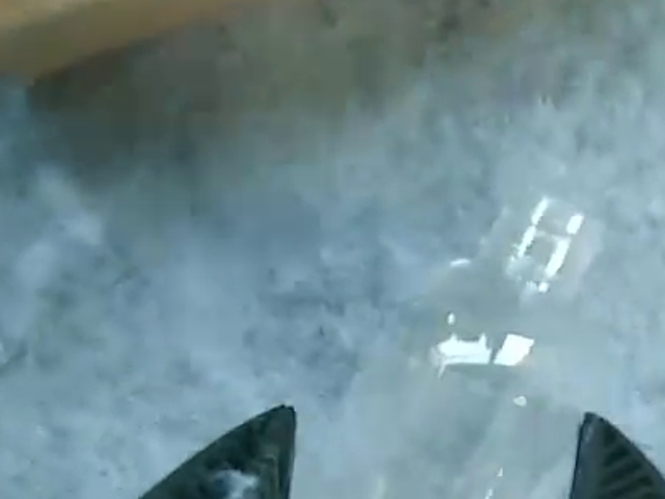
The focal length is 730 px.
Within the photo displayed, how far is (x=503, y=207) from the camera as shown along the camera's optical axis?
142 millimetres

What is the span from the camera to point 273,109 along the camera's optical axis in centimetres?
14.7

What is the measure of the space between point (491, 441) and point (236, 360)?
0.187 feet

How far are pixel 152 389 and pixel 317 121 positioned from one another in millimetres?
69

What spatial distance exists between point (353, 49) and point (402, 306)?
0.05 metres

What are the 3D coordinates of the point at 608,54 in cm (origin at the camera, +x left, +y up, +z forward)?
(-5.0, 3.5, 13.4)

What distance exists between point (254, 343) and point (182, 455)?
32mm

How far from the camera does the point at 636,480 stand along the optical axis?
10.5cm

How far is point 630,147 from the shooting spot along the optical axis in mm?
136

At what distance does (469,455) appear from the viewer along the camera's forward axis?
0.15 m

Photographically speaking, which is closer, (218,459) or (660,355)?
(218,459)

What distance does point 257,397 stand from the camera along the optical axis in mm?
158

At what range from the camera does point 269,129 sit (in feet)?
0.48

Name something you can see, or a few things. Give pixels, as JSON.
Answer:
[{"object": "clear bottle", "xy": [509, 296]}]

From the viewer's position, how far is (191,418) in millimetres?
162

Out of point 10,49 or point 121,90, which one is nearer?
point 10,49

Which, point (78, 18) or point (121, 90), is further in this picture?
point (121, 90)

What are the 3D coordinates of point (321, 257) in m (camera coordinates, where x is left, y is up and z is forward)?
(0.002, -0.002, 0.150)
